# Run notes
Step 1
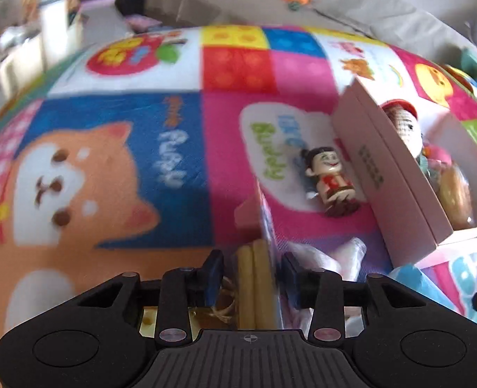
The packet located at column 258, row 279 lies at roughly 11.7 cm from the camera.
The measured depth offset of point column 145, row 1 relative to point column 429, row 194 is 130.3 cm.
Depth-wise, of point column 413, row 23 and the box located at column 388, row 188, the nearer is the box located at column 388, row 188.
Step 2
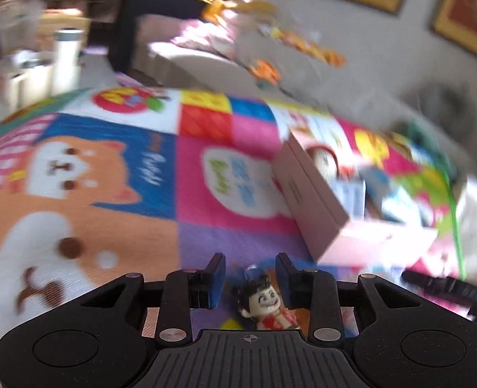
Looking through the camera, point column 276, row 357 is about 5.2 cm away.
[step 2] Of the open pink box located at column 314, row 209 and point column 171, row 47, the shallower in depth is the open pink box located at column 314, row 209.
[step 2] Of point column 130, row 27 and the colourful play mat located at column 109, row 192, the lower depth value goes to the colourful play mat located at column 109, row 192.
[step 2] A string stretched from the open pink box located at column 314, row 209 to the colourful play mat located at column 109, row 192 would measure 21.7 cm.
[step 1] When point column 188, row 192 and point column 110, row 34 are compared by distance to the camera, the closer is point column 188, row 192.
